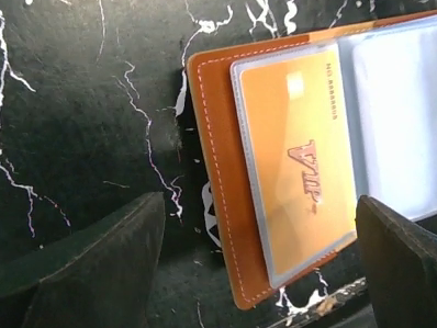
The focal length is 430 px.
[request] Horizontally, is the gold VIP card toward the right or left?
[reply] right
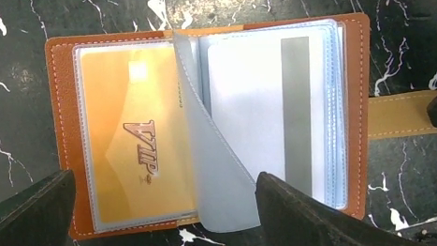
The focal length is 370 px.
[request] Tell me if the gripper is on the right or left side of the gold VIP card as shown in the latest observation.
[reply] right
